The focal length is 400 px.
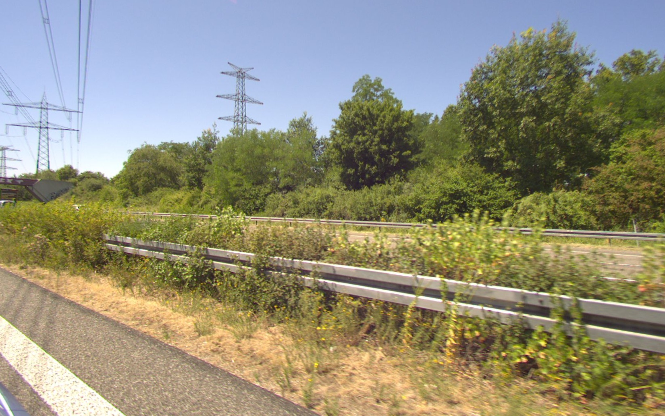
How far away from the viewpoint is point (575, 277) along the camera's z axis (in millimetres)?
3276

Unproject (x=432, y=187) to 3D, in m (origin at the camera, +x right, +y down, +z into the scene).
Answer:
(7.23, -1.49, 29.46)

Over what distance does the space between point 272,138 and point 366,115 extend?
39.4ft

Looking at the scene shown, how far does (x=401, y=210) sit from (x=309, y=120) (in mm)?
18557

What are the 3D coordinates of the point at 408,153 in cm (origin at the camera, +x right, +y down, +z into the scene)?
(586, -408, 3118)

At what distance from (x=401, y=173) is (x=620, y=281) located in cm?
2901

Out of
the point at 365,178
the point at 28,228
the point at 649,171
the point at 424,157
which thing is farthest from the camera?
the point at 424,157

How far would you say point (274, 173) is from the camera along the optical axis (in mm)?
44553

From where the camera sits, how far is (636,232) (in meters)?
20.7

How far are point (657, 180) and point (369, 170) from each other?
17.6 m

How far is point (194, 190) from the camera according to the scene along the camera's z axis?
5175 centimetres

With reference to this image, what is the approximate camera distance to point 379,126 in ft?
106

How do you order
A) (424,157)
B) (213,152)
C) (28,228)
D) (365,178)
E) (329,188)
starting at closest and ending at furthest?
(28,228), (365,178), (329,188), (424,157), (213,152)

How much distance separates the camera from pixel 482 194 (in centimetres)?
2557

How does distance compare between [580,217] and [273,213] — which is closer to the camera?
[580,217]

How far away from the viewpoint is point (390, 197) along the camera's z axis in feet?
95.9

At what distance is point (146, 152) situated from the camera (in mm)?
63736

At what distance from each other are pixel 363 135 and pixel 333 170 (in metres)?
7.79

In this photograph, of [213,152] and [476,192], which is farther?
[213,152]

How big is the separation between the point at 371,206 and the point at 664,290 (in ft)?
89.4

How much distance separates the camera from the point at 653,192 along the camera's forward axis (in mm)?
20296

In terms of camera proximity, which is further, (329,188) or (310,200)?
(329,188)

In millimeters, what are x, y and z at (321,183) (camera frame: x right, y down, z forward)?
(-1018, -2245, 37685)
